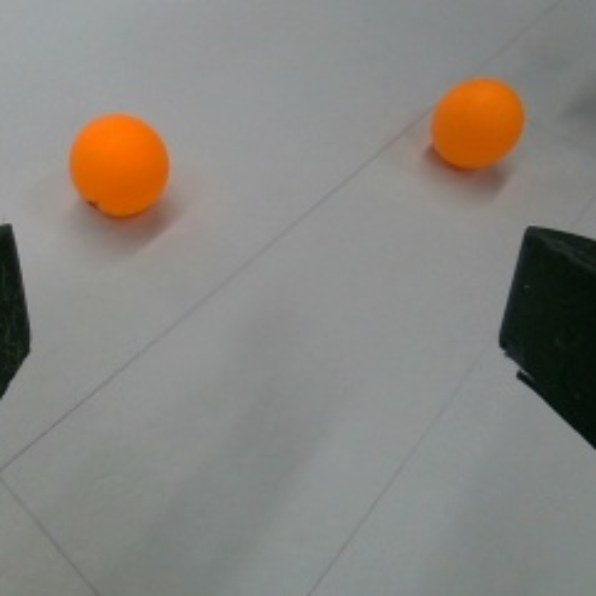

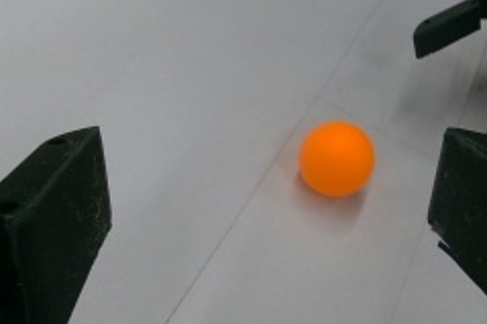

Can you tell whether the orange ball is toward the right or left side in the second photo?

Right.

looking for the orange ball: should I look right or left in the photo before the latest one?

Left.

